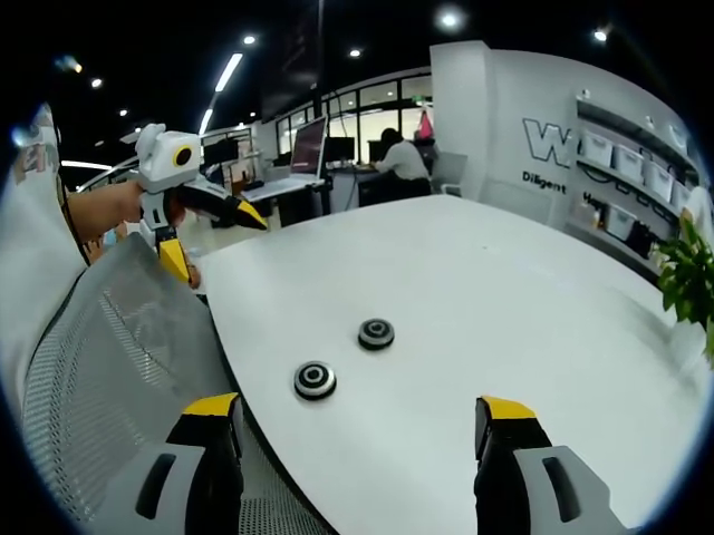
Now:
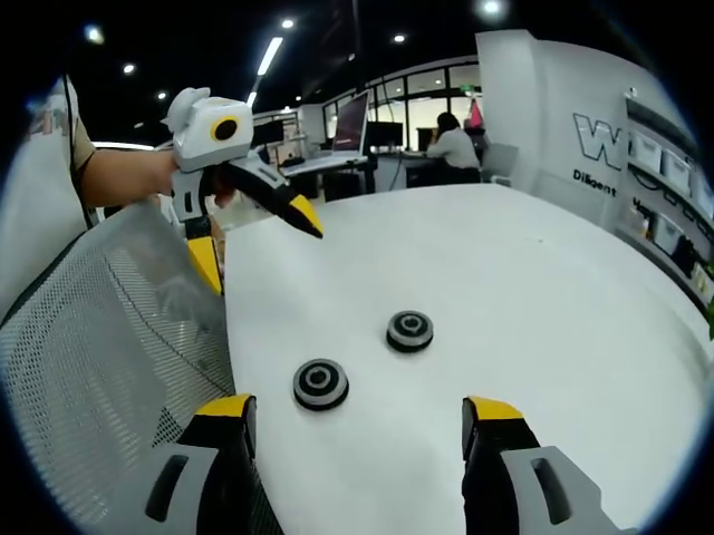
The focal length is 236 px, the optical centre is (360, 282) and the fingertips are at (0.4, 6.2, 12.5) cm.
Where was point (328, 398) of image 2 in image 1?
[322, 389]
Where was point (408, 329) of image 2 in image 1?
[375, 332]
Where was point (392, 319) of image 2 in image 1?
[361, 326]
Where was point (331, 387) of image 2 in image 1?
[324, 381]
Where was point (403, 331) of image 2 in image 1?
[371, 334]
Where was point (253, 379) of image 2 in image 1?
[255, 382]
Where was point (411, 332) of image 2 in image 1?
[377, 334]
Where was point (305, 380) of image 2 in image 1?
[303, 377]
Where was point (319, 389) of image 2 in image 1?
[315, 383]
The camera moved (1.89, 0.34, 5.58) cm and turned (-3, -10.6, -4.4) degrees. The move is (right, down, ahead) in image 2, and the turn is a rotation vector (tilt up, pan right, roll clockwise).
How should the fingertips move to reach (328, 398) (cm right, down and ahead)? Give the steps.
Same point in image 1: (322, 389)
Lens distortion: small
With the camera's turn undone = (322, 389) rotated by (3, 10.6, 4.4) degrees = (359, 371)
Shift in x = 359 - 328 = 31 px
Pixels from centre = 359 - 360 = -1 px
Depth = (focal length × move right - pixels from centre × move ahead) / shift = (236 × 1.89 - (-1) × 5.58) / 31 = (446.04 - (-5.58)) / 31 = 451.62 / 31 = 14.6 cm
Right of the camera ≈ -2.1 cm
Down from the camera ≈ 7.9 cm
Offset = (right, down, depth) - fingertips = (-2.1, 7.9, 14.6) - (0.4, 6.2, 12.5) = (-2.5, 1.7, 2.1) cm
If I closed now, would that point be between the fingertips? no
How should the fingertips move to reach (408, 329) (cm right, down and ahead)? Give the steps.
Same point in image 1: (375, 332)
Lens distortion: small
With the camera's turn undone = (375, 332) rotated by (3, 10.6, 4.4) degrees = (416, 323)
Shift in x = 416 - 408 = 8 px, too small to triangulate
Depth by eye ≈ 20.5 cm
Right of the camera ≈ 4.4 cm
Down from the camera ≈ 4.2 cm
Offset = (right, down, depth) - fingertips = (4.4, 4.2, 20.5) - (0.4, 6.2, 12.5) = (4.0, -2.0, 8.0) cm
If I closed now, would that point be between the fingertips? no
